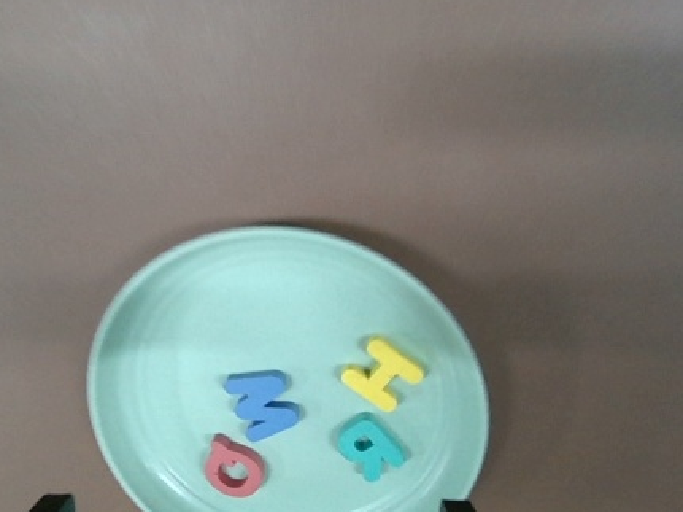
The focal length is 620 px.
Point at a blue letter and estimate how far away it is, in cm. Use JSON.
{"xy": [262, 406], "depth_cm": 32.5}
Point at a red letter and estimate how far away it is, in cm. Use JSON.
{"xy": [234, 466], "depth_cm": 34.7}
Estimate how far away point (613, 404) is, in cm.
30.6
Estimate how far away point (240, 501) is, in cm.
35.3
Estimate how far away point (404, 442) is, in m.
0.324
